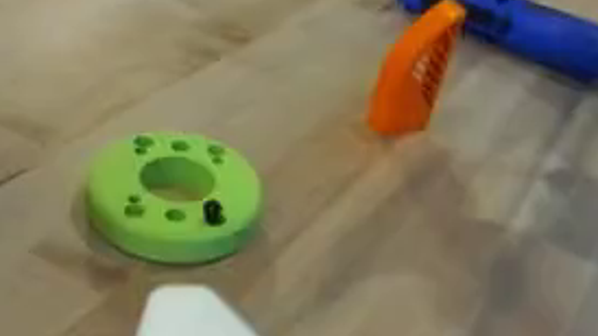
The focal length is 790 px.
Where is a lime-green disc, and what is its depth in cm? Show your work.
Pixel: (173, 182)
Opposite edges: (88, 198), (260, 198)
Apparent size = 260 - 88 = 172 px
Real size: about 8.4 cm
Depth = focal length * real size / apparent size = 790 * 8.4 / 172 = 38.6 cm
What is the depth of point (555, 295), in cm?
43.6
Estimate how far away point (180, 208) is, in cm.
38.7
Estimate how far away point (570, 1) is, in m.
0.817
